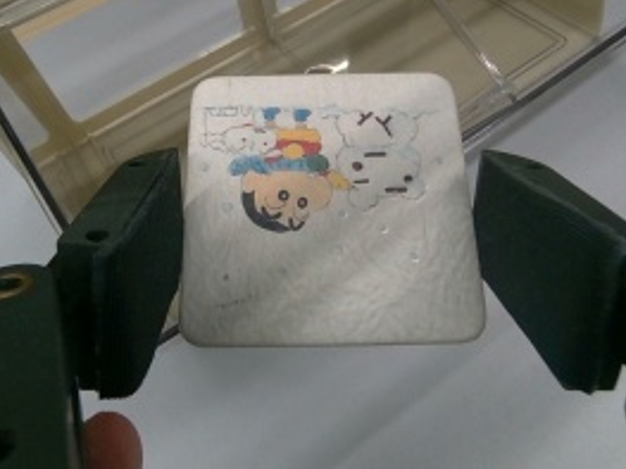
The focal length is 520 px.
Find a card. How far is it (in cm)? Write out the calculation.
Location: (332, 260)
Endpoints: (186, 209), (470, 209)
Apparent span = 470 - 186 = 284 px
Physical span ≈ 5.1 cm
Distance from the camera = focal length × physical span / apparent span = 520 × 5.1 / 284 = 9.3 cm
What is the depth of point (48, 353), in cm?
5.6
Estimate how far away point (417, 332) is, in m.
0.087
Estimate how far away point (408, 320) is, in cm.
8.7
